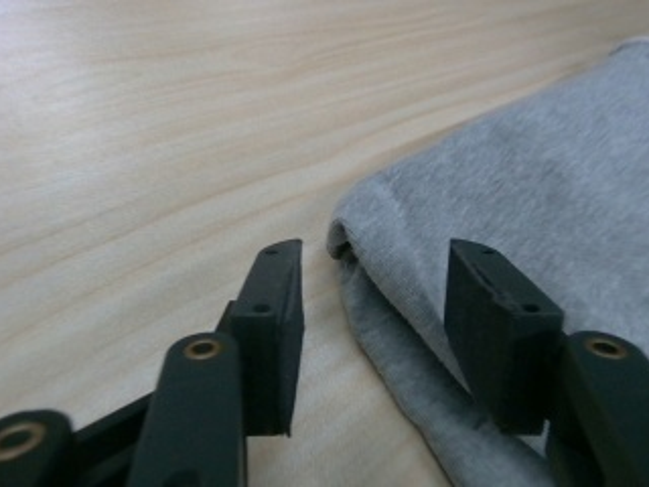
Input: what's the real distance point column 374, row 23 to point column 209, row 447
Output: Just about 22.5 cm.
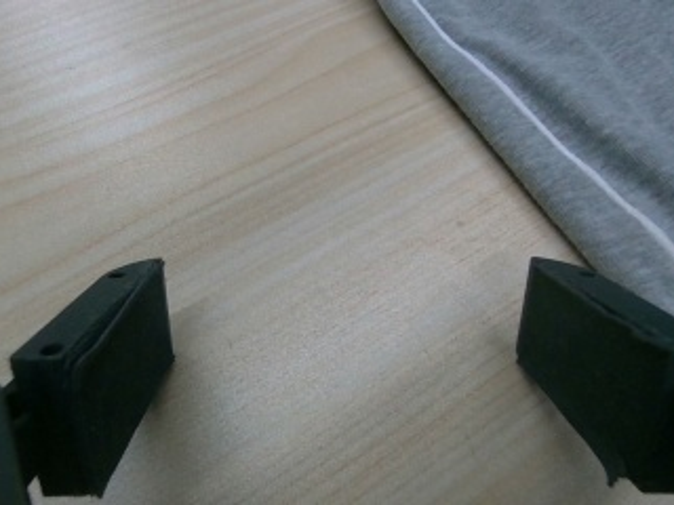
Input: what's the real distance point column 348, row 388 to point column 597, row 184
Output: Just about 9.2 cm.
